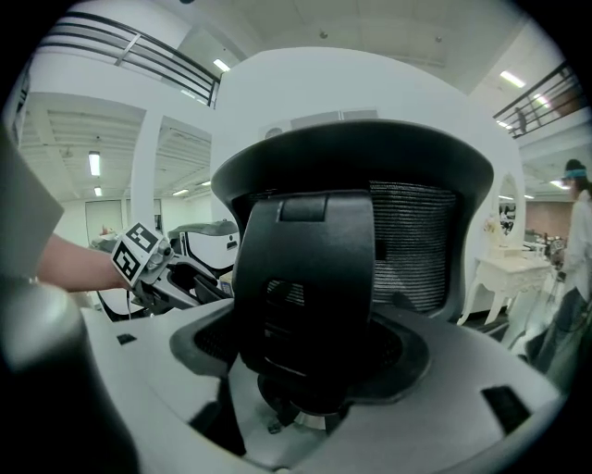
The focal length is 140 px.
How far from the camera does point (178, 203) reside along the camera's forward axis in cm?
490.1

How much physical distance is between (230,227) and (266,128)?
3.195ft

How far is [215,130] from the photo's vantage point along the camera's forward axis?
156.9cm

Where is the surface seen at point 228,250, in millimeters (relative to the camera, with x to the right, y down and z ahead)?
(-629, 152, 1203)

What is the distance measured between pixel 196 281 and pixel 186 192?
6.27 metres

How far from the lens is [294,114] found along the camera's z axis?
3.353 ft

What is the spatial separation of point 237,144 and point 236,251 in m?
1.21

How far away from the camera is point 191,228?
1051 mm

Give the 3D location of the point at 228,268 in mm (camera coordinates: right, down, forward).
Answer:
(-626, 320, 1181)

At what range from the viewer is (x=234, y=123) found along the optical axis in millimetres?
1373

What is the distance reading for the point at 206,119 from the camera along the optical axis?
4.783 feet

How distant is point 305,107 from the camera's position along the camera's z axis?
0.97m

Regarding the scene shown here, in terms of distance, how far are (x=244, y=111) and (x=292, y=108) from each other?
2.307 ft

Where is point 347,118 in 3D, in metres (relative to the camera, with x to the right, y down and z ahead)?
(0.384, -0.876, 0.841)

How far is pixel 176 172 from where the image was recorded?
298.6 centimetres

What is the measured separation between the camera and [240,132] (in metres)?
1.34

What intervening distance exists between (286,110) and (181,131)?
1.50 metres

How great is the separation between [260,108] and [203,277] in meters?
1.72
